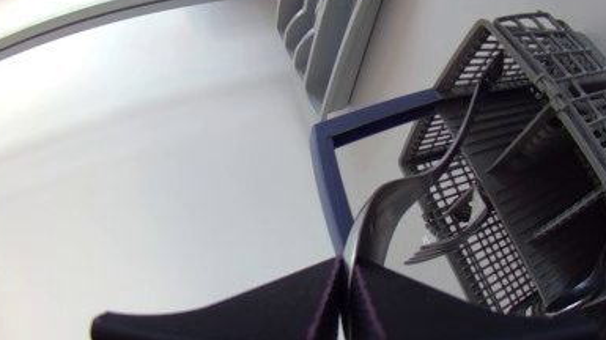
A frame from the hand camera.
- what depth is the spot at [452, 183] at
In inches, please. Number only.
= 10.4
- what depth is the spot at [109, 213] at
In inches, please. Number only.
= 29.4
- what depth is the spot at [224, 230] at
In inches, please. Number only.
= 30.0
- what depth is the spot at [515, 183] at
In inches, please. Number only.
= 7.6
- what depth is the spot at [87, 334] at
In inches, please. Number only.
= 23.4
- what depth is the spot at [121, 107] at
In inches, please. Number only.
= 35.6
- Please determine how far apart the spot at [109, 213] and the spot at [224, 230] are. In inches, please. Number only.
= 11.2
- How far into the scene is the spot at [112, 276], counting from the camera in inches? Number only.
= 26.5
